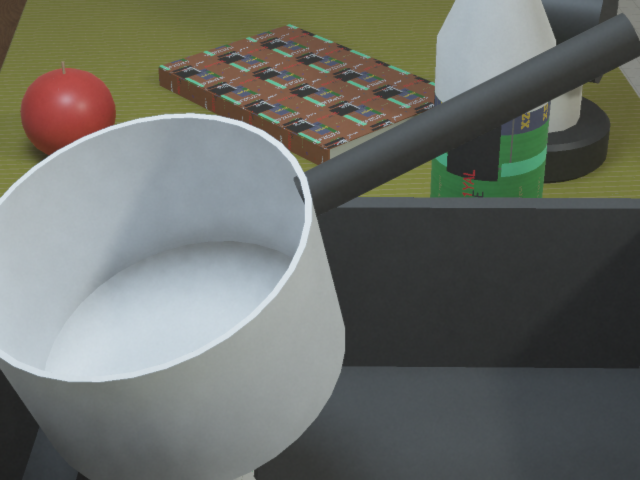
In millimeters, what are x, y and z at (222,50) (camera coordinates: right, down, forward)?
(-95, -184, 1263)

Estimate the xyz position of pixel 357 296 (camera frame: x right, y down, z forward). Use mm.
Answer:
(23, 35, 811)

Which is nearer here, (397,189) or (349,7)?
(397,189)

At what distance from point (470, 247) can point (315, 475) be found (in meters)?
0.168

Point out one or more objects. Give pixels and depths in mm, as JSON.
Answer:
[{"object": "pot", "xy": [197, 260], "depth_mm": 721}]

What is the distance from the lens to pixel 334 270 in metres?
0.802

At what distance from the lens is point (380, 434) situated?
77.8 centimetres

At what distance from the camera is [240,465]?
61.6 cm

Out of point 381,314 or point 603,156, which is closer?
point 381,314

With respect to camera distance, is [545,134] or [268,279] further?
[545,134]

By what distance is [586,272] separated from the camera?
0.799 m

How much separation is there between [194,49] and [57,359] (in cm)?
67.7

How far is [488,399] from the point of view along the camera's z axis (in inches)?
31.77

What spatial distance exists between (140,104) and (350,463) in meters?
0.547

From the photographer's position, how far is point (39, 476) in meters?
0.747

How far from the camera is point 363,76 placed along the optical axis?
1206 millimetres

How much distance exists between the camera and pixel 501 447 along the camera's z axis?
0.767 m

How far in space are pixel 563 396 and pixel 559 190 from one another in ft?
0.924
